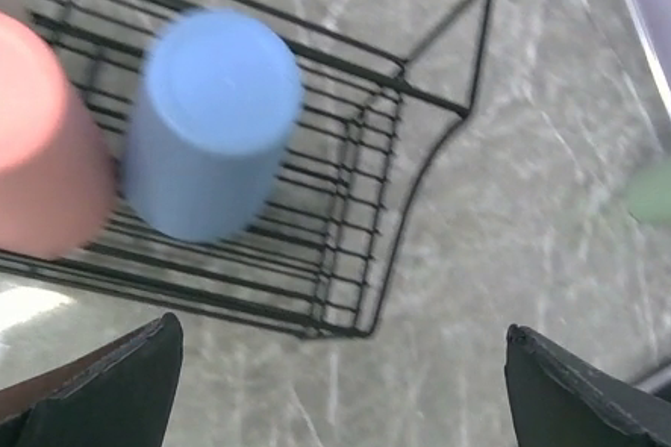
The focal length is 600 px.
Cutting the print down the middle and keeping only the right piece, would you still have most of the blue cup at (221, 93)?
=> no
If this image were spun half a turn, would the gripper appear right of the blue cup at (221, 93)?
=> no
